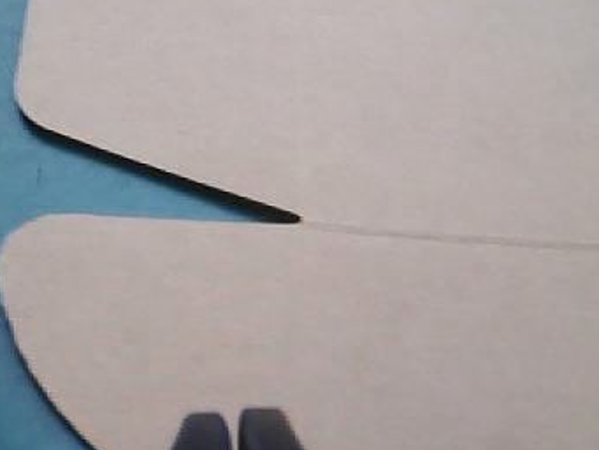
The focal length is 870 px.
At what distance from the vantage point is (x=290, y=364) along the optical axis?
0.25m

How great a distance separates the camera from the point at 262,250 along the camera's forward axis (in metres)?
0.27

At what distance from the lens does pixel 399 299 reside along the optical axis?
271 mm

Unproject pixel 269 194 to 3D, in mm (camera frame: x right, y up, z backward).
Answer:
(-10, 10, -281)

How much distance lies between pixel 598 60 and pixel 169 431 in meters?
0.21

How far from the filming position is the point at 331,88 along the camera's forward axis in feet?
1.01

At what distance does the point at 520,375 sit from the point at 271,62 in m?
0.13

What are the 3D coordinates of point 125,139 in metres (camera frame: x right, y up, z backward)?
(-0.057, 0.028, -0.281)

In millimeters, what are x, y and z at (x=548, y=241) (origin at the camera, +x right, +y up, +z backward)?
(81, -6, -292)

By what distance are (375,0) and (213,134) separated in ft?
0.29

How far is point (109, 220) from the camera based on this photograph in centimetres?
26.5

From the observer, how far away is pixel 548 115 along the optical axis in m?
0.32

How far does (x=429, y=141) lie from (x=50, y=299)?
0.14 metres

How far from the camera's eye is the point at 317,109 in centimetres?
30.1

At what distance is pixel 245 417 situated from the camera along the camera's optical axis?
114 millimetres

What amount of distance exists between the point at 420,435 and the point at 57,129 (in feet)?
0.48

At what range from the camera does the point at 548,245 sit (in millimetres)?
291

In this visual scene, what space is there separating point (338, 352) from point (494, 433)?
50 mm
